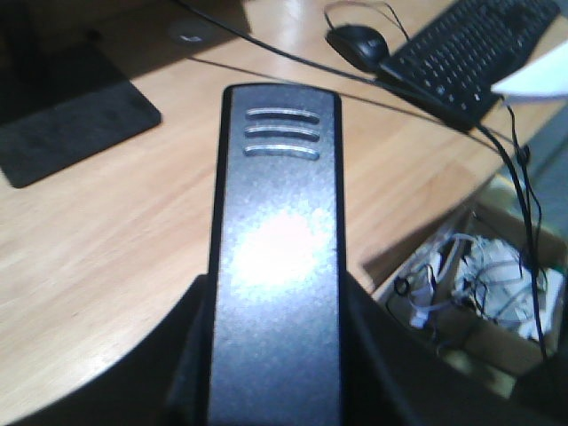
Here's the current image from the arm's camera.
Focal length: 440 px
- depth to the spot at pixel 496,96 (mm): 589
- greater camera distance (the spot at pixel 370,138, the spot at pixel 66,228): spot at pixel 370,138
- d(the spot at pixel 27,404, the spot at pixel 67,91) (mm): 340
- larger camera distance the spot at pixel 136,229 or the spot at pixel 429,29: spot at pixel 429,29
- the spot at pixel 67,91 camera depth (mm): 514
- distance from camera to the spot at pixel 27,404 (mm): 315
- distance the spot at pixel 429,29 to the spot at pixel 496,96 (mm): 139
